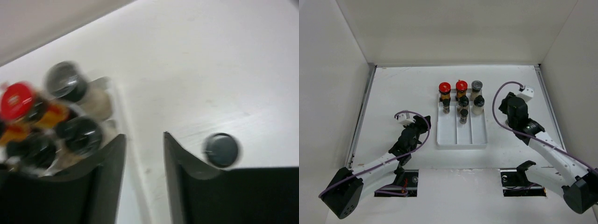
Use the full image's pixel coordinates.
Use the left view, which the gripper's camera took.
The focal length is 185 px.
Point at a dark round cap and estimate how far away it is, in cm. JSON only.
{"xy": [222, 149], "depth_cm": 21.3}
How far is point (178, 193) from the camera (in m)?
0.068
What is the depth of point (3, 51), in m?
0.546
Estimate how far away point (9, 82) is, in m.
0.519
